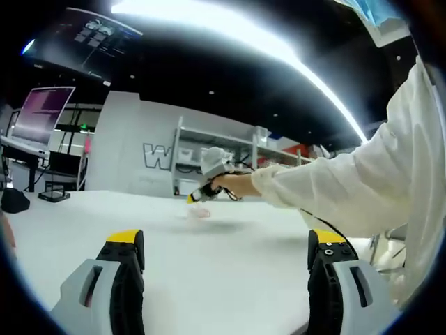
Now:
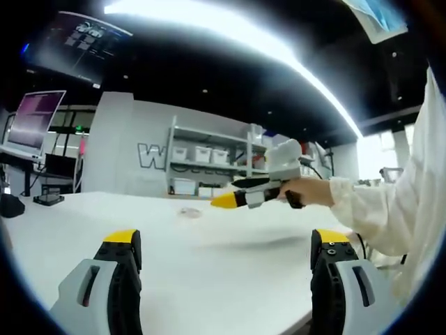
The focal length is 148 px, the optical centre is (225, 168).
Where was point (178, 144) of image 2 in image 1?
[183, 145]
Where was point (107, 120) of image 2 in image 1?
[113, 119]
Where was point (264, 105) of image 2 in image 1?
[269, 108]
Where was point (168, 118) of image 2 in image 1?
[174, 119]
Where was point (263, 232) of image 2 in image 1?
[273, 232]
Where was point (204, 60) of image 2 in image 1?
[211, 62]
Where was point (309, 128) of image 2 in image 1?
[313, 131]
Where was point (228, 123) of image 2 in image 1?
[234, 125]
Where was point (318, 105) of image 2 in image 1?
[324, 108]
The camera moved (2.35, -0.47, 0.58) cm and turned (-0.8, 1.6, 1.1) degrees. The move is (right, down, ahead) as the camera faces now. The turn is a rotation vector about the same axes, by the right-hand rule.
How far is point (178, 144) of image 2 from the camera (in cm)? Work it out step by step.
Same point in image 1: (183, 145)
Lens distortion: small
Corrected for the turn = (183, 145) rotated by (0.8, -1.6, -1.1) degrees = (178, 144)
Shift in x = 178 - 178 = 0 px, too small to triangulate
Depth: about 268.0 cm
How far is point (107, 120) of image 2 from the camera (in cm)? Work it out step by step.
Same point in image 1: (113, 119)
Lens distortion: too large to triangulate
Depth: about 218.4 cm
